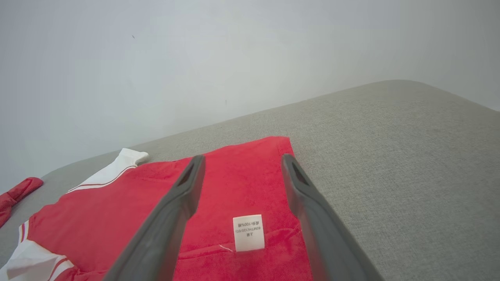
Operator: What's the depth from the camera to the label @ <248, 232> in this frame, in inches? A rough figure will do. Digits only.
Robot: 6
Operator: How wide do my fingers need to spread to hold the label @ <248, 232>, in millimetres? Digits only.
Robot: 25
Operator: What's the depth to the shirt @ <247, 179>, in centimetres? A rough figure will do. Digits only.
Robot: 23
